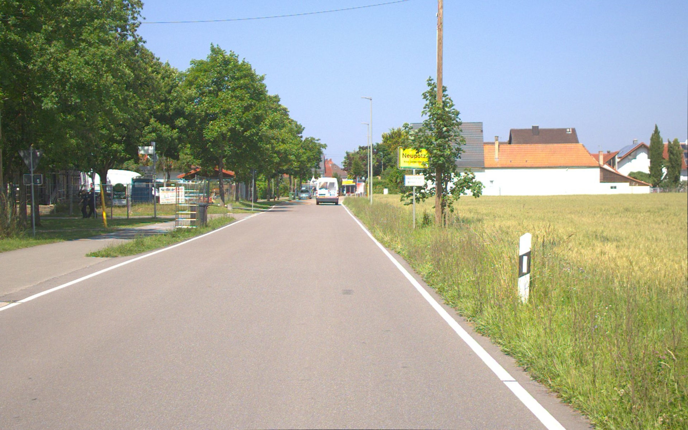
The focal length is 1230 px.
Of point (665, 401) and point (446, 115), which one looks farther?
point (446, 115)

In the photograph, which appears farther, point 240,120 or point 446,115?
point 240,120

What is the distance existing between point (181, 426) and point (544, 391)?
299 cm

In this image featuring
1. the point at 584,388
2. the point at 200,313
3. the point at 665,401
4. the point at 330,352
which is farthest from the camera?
the point at 200,313

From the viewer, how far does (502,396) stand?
9366mm

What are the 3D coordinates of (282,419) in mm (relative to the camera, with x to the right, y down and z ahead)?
(-397, 1392, 8235)

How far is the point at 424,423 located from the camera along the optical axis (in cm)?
810

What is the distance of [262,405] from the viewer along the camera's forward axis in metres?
8.89

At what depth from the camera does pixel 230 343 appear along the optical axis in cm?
1256

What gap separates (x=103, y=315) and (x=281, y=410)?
7.10 meters

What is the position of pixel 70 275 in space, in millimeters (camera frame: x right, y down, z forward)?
(-4877, 1148, 22081)

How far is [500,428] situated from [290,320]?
673 centimetres

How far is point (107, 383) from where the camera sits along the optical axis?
981 cm

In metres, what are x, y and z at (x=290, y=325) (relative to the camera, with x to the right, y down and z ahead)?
(-0.59, 1.31, 14.18)

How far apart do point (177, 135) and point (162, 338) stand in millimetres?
63306

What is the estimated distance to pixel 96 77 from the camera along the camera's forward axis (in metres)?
34.9

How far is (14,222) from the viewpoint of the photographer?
3703 centimetres

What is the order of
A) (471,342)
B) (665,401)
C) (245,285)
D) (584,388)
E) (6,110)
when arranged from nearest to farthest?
(665,401) → (584,388) → (471,342) → (245,285) → (6,110)

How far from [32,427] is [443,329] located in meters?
6.55

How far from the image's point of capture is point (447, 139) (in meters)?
37.1

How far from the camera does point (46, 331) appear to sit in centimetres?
1346

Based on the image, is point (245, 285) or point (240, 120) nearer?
point (245, 285)

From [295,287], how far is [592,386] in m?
10.8
